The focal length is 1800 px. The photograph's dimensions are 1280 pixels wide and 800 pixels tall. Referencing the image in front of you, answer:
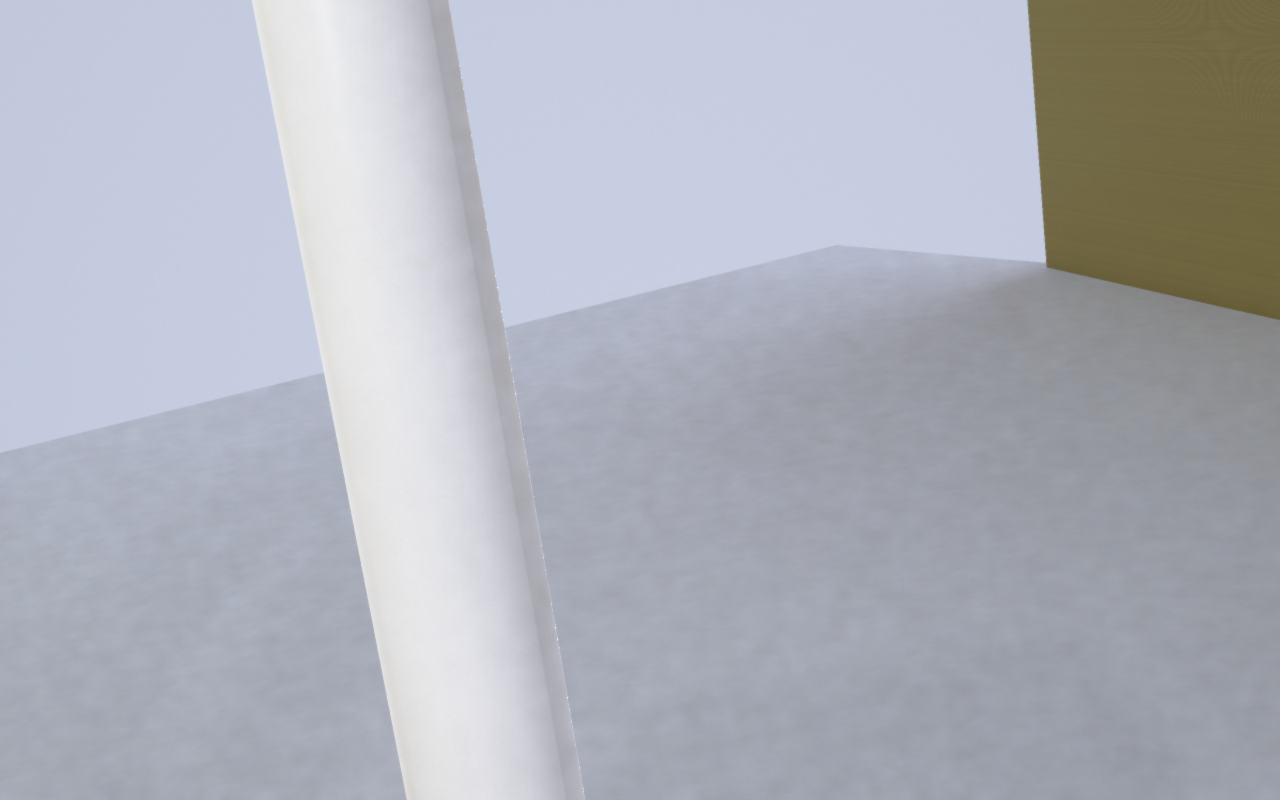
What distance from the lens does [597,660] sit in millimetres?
3040

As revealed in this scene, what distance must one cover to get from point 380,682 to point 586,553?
0.658m

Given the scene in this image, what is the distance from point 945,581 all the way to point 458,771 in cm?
287.3

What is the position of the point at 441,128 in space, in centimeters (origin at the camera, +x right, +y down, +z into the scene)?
(-4.1, -5.6, 37.1)

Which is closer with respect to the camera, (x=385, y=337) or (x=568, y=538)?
(x=385, y=337)

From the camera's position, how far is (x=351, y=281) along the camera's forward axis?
37.2 centimetres

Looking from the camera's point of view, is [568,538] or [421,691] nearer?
[421,691]

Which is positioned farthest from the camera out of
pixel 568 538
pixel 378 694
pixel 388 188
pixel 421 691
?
pixel 568 538

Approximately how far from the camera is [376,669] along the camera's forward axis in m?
3.128

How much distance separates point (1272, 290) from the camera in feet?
15.726

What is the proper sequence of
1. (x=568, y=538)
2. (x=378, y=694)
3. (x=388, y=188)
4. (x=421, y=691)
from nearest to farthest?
(x=388, y=188) → (x=421, y=691) → (x=378, y=694) → (x=568, y=538)

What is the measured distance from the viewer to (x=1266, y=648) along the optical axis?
2.746m

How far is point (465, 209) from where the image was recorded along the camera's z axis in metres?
0.377

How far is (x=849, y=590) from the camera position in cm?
321.4

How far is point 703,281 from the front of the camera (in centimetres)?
644.3

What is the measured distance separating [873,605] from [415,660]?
279.1 cm

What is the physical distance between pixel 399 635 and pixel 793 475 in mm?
3584

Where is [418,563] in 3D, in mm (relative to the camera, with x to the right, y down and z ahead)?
(-47, 35, 385)

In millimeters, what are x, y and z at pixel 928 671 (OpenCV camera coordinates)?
(453, 427, 2821)

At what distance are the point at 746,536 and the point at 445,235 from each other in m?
3.234

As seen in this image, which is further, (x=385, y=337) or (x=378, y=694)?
(x=378, y=694)

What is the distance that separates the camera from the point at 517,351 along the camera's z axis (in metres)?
5.646

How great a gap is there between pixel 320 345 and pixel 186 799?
247.4 cm
